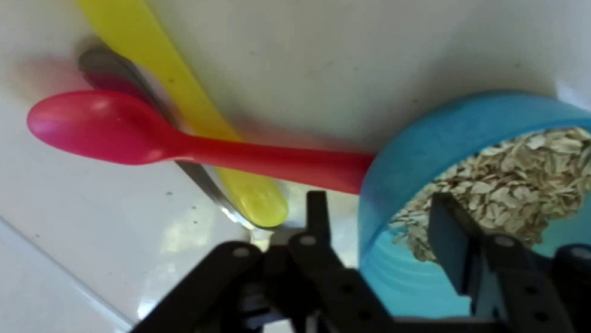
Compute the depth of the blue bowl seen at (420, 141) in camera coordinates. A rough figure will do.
About 6 inches
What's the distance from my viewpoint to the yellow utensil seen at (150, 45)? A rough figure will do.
About 6 inches
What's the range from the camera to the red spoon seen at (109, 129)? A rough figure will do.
About 7 inches
